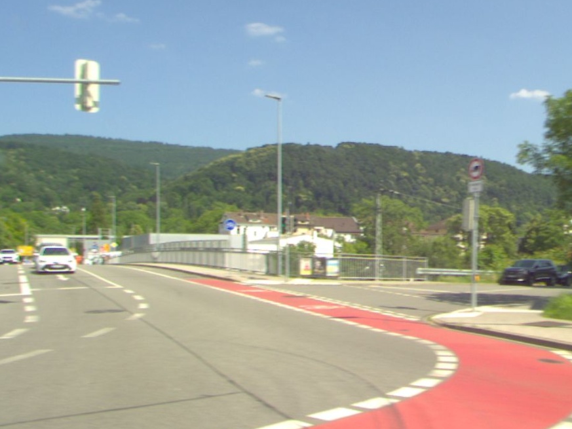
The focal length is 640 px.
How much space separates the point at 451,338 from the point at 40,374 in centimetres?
709

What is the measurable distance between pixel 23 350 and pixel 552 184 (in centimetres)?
1722

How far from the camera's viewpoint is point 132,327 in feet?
43.7

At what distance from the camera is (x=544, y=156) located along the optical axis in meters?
21.1

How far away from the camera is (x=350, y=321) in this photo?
48.5ft

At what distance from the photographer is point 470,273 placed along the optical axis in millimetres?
37682

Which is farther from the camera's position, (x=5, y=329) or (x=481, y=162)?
(x=481, y=162)

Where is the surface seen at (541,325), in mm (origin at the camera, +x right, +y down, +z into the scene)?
(5504, 2285, 13124)

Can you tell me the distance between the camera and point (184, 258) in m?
53.9

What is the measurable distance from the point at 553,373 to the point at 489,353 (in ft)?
6.22

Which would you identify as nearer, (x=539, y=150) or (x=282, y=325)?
(x=282, y=325)

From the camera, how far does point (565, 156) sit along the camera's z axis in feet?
72.6

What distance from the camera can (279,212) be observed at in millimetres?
34689

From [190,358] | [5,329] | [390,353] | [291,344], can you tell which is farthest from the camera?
[5,329]

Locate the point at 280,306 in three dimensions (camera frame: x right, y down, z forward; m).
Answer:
(-0.11, 2.56, 18.86)

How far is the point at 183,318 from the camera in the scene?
15124 mm

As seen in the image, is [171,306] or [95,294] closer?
[171,306]

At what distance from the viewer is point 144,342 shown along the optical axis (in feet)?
36.4

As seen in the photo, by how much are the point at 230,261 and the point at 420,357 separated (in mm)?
32715

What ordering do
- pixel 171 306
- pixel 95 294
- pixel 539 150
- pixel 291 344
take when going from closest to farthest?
pixel 291 344, pixel 171 306, pixel 539 150, pixel 95 294

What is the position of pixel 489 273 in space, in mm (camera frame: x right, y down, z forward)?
(12958, 3576, 39383)

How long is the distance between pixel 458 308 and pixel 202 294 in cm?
897

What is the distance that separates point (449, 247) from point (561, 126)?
23.0m
